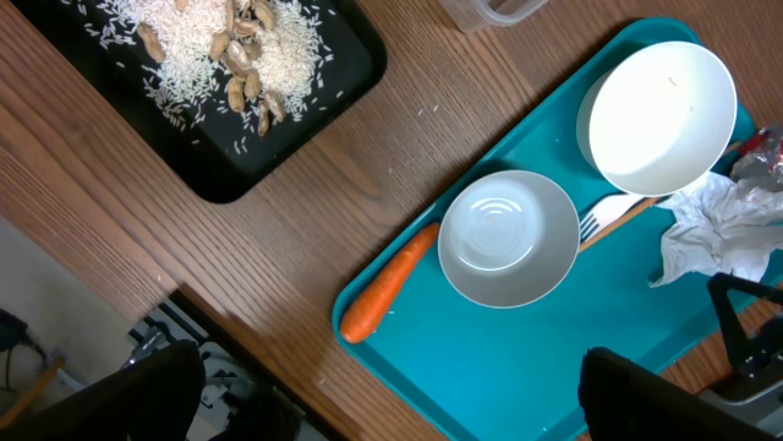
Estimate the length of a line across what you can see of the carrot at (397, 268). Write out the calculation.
Physical size ≈ 12.7 cm
Opposite edges: (347, 339), (428, 226)
Apparent size = sqrt((428 - 347)^2 + (339 - 226)^2) = 139 px
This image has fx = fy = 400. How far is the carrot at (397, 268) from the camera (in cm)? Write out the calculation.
Depth = focal length * physical size / apparent size = 400 * 12.7 / 139 = 36.5 cm
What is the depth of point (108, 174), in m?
0.337
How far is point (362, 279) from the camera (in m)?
0.366
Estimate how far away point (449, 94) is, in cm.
34.0
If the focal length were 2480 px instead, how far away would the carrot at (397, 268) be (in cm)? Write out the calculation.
Depth = focal length * physical size / apparent size = 2480 * 12.7 / 139 = 226.6 cm
